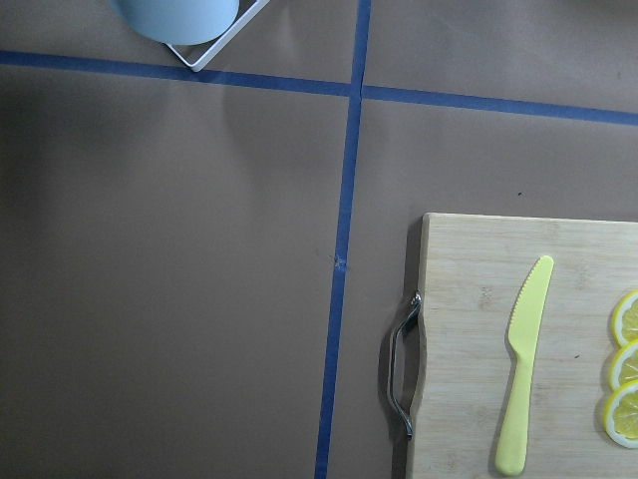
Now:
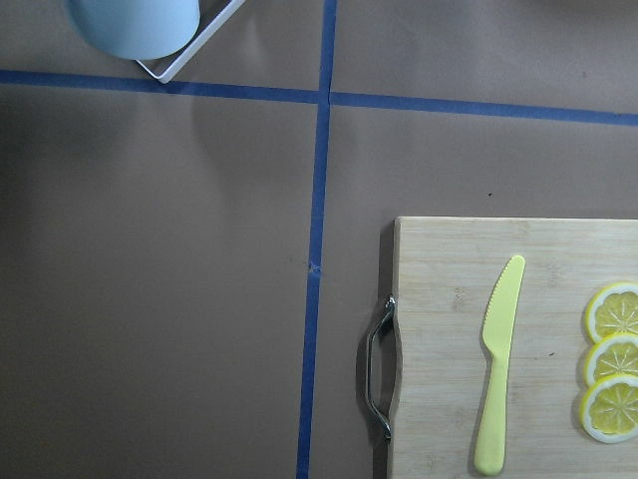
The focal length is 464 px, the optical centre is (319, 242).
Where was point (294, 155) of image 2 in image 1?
[324, 147]
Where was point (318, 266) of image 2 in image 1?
[344, 261]
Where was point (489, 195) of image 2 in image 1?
[519, 194]
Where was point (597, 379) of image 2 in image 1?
[622, 383]
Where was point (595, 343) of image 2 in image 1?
[621, 347]
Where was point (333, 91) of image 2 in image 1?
[365, 84]
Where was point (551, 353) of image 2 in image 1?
[577, 355]
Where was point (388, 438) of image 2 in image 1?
[409, 435]
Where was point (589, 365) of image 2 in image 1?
[614, 369]
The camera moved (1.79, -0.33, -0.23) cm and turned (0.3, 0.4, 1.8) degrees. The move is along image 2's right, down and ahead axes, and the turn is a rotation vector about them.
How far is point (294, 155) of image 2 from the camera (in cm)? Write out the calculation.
In image 1: (324, 147)
Lens distortion: small
Corrected for the turn = (324, 147) rotated by (-0.3, -0.4, -1.8) degrees = (318, 149)
Parallax in x = 318 − 294 = 24 px
Pixels from centre = 318 − 319 = -1 px
Depth = (focal length × move right − pixels from centre × move ahead) / parallax = (464 × 1.79 − (-1) × (-0.23)) / 24 = (830.56 − 0.23) / 24 = 830.33 / 24 = 34.6 cm
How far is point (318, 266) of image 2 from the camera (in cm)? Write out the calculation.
In image 1: (344, 261)
Lens distortion: small
Corrected for the turn = (344, 261) rotated by (-0.3, -0.4, -1.8) degrees = (341, 263)
Parallax in x = 341 − 318 = 23 px
Pixels from centre = 341 − 319 = 22 px
Depth = (focal length × move right − pixels from centre × move ahead) / parallax = (464 × 1.79 − 22 × (-0.23)) / 23 = (830.56 − (-5.06)) / 23 = 835.62 / 23 = 36.3 cm
